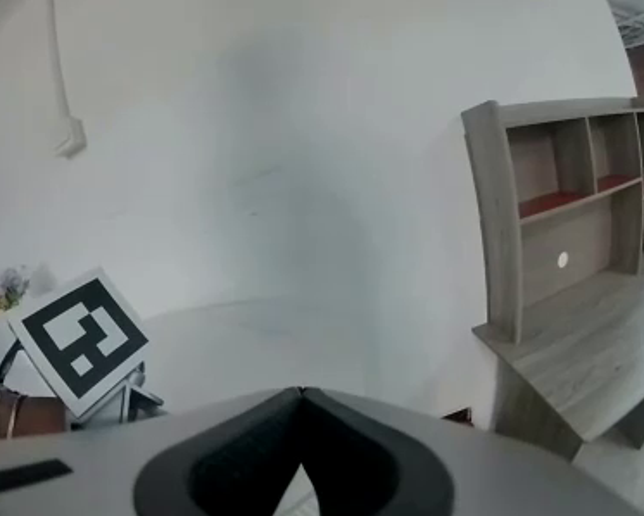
From the camera, how far is the surface at x=168, y=373? Roughly is fine.
378 mm

From the camera, how far is the surface at x=327, y=185? Roughly is fine.
608 mm

From the camera, how far is the surface at x=351, y=113? Roughly is fine.
569 mm

From the camera, how far is the surface at x=349, y=133? Roughly is fine.
581 mm

From the camera, how far is the surface at x=106, y=61? Roughly is fine.
474 mm

